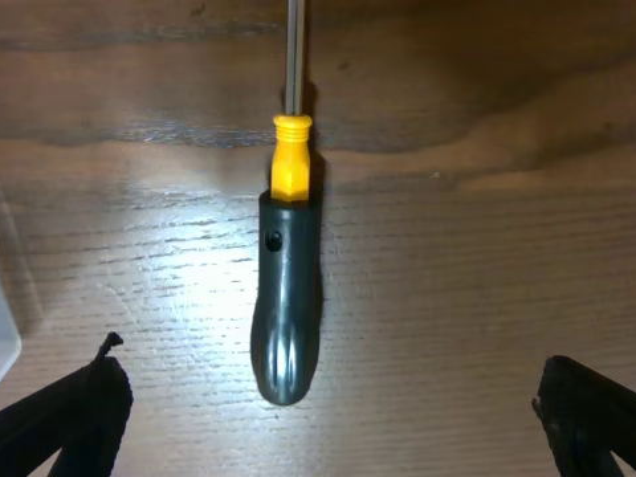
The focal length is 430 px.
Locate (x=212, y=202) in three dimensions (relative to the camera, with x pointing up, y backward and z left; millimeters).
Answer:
(12, -137, 33)

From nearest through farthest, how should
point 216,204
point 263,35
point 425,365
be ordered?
point 263,35 → point 216,204 → point 425,365

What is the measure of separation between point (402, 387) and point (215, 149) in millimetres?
116

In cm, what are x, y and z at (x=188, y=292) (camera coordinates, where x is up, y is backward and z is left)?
(-1.9, -15.1, 4.5)

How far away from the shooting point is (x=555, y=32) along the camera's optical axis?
117 millimetres

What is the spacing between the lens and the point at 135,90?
12.2 cm

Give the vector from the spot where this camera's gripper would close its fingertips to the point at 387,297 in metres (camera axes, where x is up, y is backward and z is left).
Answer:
(0.013, -0.059, -0.023)

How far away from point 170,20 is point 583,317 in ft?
0.561

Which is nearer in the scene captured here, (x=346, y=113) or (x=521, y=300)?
(x=346, y=113)

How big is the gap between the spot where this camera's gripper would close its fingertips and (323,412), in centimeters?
9.1

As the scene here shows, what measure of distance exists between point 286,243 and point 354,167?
0.032m

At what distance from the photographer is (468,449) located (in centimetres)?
18.9

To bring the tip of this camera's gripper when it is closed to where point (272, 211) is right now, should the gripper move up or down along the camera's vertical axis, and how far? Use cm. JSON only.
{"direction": "up", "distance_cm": 4.2}

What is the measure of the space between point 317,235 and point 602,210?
0.316 feet

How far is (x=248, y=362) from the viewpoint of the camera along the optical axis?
165 millimetres

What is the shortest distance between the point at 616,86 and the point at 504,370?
10.9cm

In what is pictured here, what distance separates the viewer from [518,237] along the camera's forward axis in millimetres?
144

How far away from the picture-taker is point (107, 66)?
11.9 cm

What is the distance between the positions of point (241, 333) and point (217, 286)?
2.1cm

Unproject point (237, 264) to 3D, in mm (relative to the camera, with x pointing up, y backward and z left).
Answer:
(-9, -147, 27)

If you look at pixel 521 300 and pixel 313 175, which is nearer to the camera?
pixel 313 175

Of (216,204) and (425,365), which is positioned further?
(425,365)

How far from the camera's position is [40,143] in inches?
5.04

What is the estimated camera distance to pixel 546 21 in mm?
116

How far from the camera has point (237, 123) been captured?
126 millimetres

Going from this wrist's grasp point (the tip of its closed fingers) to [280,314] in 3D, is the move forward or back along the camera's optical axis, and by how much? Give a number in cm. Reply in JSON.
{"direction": "forward", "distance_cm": 3.9}

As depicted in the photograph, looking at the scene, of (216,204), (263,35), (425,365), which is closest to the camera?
(263,35)
